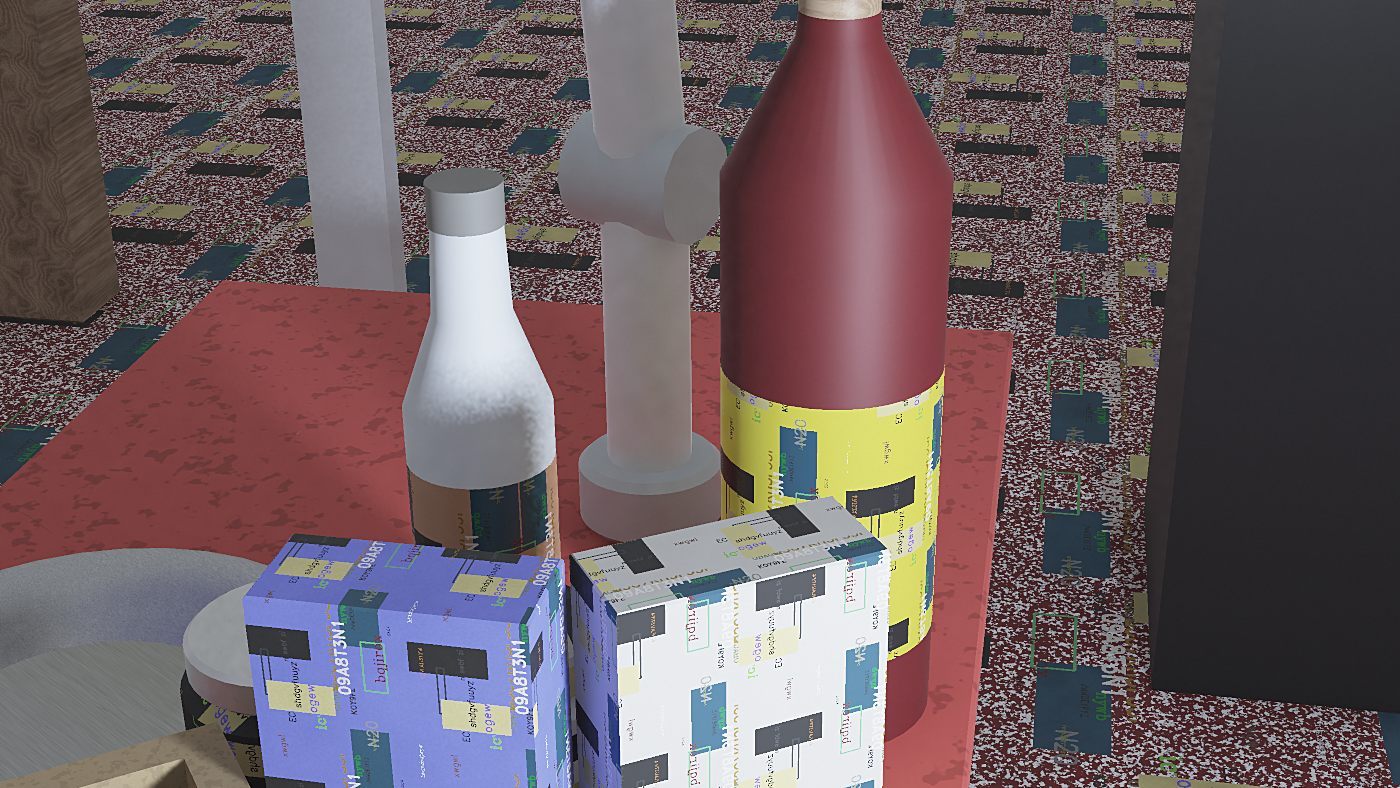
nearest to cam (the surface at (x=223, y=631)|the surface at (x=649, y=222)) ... The surface at (x=223, y=631)
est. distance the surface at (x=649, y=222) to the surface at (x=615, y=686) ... 35.2 cm
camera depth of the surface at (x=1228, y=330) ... 171.5 cm
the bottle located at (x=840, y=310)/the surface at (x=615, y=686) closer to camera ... The surface at (x=615, y=686)
